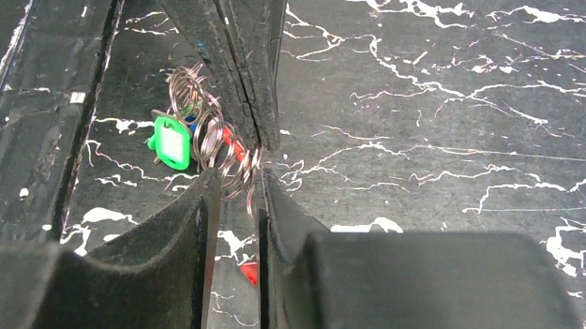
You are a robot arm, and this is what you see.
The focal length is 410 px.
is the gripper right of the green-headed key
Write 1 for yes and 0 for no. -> 1
